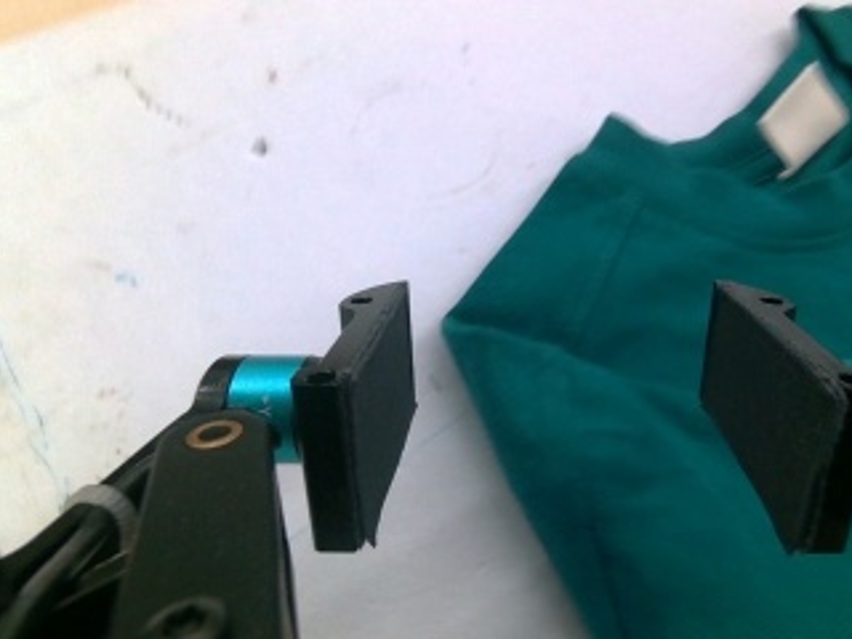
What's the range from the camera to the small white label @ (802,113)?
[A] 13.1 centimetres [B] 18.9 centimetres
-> B
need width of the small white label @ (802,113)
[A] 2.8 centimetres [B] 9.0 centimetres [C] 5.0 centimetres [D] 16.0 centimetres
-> A
